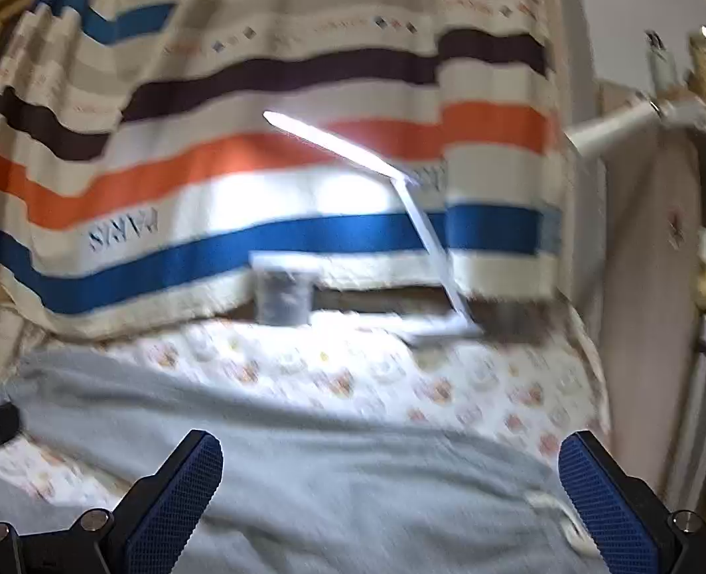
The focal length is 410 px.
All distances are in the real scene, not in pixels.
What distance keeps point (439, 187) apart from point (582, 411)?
399 mm

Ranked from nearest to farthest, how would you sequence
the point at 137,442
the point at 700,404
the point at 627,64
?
the point at 700,404 < the point at 137,442 < the point at 627,64

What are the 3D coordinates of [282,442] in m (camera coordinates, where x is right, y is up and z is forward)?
(-0.088, -0.189, 0.465)

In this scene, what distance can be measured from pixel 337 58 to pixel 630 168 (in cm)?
48.0

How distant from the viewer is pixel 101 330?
1.843 feet

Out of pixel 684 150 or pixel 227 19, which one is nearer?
pixel 684 150

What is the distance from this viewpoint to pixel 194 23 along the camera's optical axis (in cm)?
54.0

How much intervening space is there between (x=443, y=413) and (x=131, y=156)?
0.595m

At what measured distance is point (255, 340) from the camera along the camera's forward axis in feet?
1.880

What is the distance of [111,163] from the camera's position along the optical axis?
0.513m

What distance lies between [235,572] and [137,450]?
243 mm

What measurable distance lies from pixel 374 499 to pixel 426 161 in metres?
0.485

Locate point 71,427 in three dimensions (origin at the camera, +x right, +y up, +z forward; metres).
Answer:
(-0.381, -0.177, 0.422)

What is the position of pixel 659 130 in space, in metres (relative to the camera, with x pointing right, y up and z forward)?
(0.378, 0.208, 0.376)

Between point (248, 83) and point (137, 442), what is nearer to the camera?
point (137, 442)

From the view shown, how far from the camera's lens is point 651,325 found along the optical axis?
0.391 m

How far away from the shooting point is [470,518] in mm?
293

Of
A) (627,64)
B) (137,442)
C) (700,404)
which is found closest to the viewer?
(700,404)

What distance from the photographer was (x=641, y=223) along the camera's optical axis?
0.424 meters

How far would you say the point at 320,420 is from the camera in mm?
499

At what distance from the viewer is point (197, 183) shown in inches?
22.28

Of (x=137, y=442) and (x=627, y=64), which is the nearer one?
(x=137, y=442)

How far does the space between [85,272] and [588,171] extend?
0.805 metres
